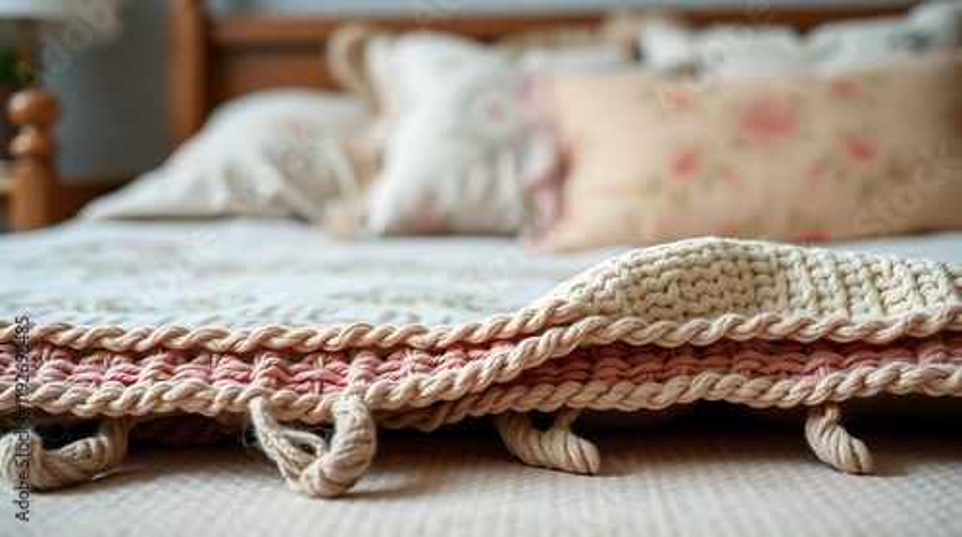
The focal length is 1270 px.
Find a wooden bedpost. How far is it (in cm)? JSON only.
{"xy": [33, 158], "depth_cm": 207.4}
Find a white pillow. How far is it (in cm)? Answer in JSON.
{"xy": [253, 162], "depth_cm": 197.8}
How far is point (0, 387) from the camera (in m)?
1.190
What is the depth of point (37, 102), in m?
2.041
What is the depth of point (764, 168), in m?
1.662
